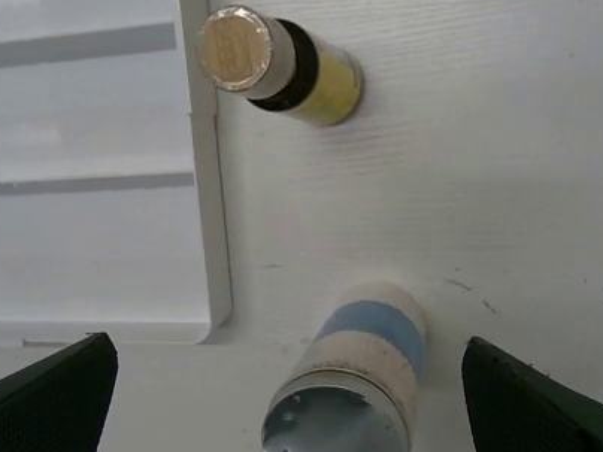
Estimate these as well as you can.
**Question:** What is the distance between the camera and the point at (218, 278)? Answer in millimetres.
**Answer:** Maybe 361 mm.

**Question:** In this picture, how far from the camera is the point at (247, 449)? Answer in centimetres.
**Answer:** Approximately 39.4 cm.

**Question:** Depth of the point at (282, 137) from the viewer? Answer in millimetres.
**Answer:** Around 355 mm.

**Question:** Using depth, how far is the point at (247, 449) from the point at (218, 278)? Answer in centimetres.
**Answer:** Estimated: 12.8 cm.

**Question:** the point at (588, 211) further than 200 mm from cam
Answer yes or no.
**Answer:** Yes.

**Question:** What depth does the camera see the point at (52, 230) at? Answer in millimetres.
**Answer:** Roughly 398 mm from the viewpoint.

